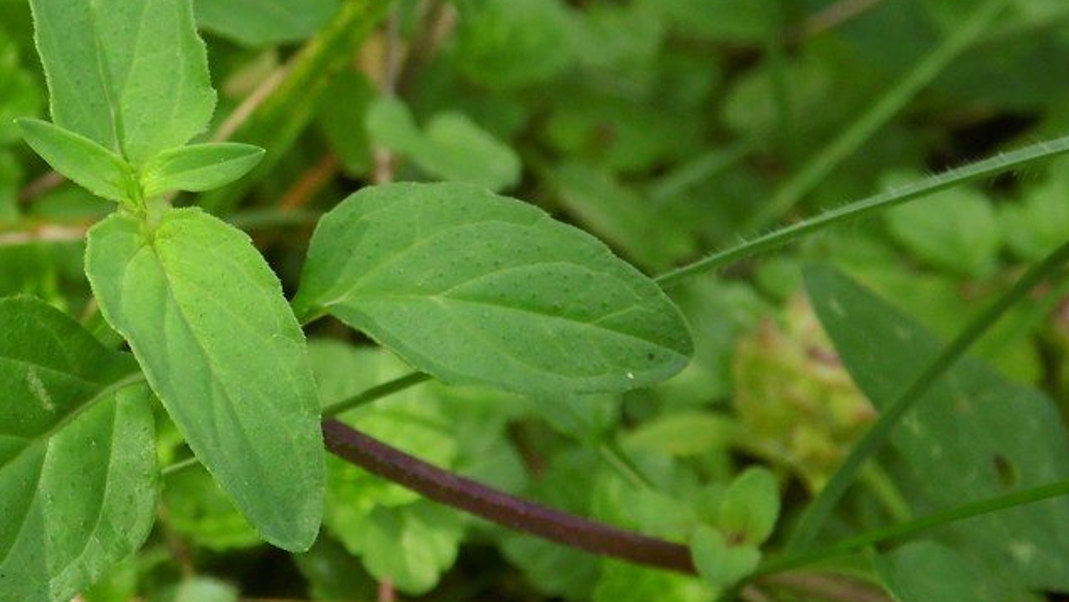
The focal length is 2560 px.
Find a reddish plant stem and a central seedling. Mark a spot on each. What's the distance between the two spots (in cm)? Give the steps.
Reddish plant stem: at (503, 505), depth ≈ 22.1 cm
Central seedling: at (185, 313), depth ≈ 19.3 cm
Difference in the image plane ≈ 3.3 cm
Depth difference = 22.1 - 19.3 = 2.8 cm
Total distance = sqrt(difference in the image plane^2 + depth difference^2) = sqrt(3.3^2 + 2.8^2) = 4.3 cm
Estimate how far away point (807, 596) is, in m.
0.249
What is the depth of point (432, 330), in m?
0.196
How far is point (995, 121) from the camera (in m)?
0.328
